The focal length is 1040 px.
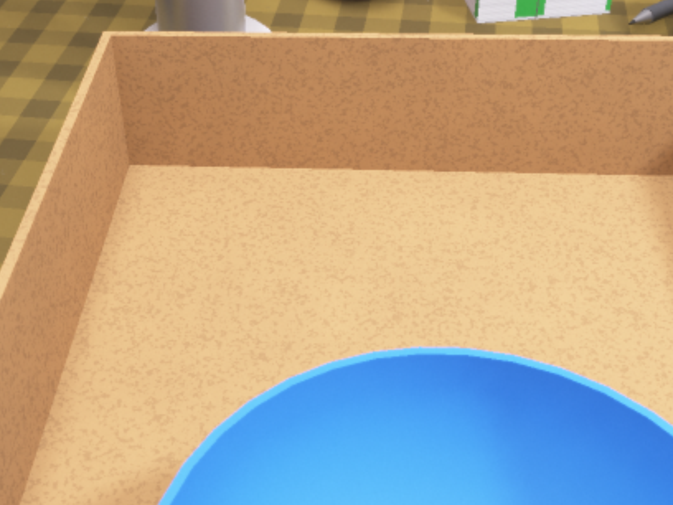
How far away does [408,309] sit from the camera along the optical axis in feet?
1.41

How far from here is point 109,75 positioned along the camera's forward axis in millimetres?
460

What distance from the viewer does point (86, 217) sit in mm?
428

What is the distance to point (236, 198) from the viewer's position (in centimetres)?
48.5

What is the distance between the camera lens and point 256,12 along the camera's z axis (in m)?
0.64

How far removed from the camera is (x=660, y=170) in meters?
0.50

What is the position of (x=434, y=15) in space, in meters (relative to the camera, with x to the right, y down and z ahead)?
(0.060, -0.144, 0.631)

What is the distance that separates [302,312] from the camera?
1.402 feet

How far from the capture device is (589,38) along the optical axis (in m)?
0.46

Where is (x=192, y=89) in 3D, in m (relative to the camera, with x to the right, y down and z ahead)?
(-0.067, -0.076, 0.477)

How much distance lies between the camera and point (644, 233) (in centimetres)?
46.8
